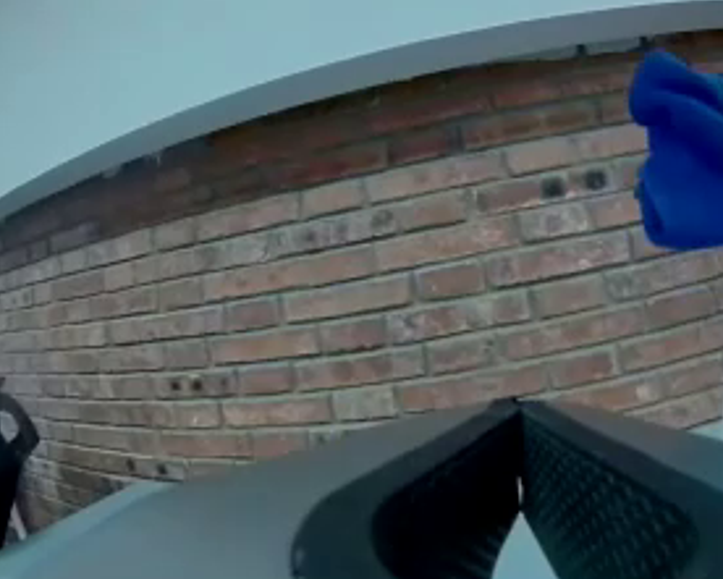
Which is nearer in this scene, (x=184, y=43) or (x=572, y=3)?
(x=572, y=3)

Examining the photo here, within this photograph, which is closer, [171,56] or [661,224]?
[661,224]

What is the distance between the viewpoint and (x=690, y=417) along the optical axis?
0.500 metres

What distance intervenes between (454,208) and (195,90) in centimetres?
48.9

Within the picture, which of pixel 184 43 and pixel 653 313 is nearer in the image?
pixel 653 313

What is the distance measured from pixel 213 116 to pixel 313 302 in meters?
0.372

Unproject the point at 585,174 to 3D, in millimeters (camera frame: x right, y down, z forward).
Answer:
(349, -179, 540)

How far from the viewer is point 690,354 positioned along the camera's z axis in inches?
19.44

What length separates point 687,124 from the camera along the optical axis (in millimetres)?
146

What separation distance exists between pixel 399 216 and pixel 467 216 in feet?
0.379

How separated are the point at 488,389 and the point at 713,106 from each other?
552 millimetres

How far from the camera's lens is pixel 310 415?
74.7cm

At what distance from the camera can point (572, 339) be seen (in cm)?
56.7

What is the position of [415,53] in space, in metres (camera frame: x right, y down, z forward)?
(0.061, -0.351, 0.532)

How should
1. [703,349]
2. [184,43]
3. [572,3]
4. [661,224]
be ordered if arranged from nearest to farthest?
[661,224]
[572,3]
[703,349]
[184,43]

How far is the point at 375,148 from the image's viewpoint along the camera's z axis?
67.2cm

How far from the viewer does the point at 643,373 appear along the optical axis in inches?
20.74

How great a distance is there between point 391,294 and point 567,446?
1.946 feet

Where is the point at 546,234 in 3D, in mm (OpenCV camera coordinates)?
(285, -81, 572)

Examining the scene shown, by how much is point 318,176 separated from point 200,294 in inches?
13.24

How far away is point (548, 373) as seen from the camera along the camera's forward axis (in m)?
0.585

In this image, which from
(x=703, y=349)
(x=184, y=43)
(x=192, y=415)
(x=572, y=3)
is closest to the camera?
(x=572, y=3)

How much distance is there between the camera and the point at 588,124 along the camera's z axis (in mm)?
530
